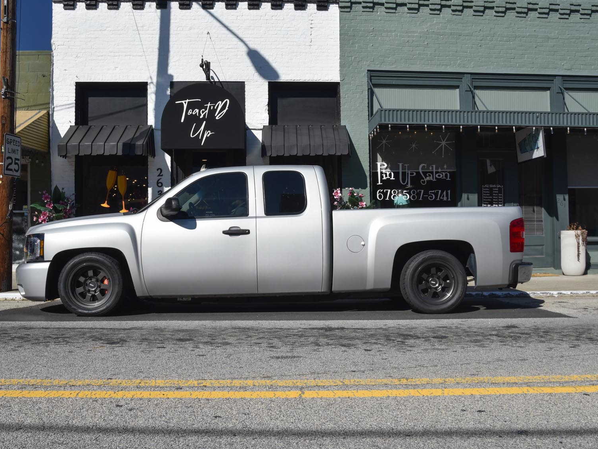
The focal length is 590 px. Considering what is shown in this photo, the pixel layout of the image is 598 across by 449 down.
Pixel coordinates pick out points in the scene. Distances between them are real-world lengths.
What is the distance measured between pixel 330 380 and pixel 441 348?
153 centimetres

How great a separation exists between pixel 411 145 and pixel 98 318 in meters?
8.74

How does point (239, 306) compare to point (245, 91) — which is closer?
point (239, 306)

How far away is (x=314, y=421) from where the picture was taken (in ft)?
11.6

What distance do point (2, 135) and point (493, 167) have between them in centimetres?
1037

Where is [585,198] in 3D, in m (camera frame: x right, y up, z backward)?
(6.89, 0.63, -14.11)

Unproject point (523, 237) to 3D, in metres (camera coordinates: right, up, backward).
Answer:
(2.82, -0.16, -7.39)

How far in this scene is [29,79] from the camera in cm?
1363

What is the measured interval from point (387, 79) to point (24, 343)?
10380 millimetres

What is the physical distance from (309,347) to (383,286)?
211 cm

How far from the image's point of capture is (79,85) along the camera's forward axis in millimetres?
13496

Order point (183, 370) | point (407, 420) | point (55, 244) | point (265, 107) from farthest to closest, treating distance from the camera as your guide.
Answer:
point (265, 107) > point (55, 244) > point (183, 370) > point (407, 420)

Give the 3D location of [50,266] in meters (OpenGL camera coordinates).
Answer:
(-3.07, -0.51, -7.29)

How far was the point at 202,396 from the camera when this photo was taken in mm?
4005

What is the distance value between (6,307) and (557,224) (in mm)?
11567

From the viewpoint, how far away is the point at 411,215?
739cm

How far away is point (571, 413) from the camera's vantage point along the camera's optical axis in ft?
12.1

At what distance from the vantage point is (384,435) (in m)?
3.31

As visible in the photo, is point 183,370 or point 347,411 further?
point 183,370

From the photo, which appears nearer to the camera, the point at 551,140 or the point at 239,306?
the point at 239,306

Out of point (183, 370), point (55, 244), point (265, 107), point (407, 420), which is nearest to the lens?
point (407, 420)

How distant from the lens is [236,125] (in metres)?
12.1

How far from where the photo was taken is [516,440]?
3228 mm
